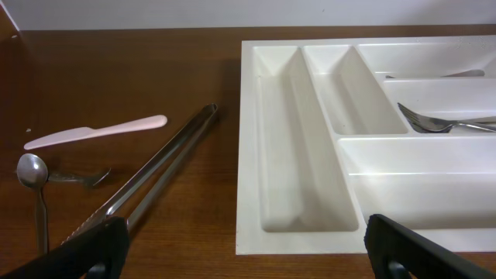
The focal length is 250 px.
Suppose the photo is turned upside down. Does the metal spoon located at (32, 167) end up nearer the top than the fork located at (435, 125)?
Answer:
yes
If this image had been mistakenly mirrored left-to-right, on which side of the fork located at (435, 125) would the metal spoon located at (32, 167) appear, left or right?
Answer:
right
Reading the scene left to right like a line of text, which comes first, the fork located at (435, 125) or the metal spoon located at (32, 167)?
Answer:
the metal spoon
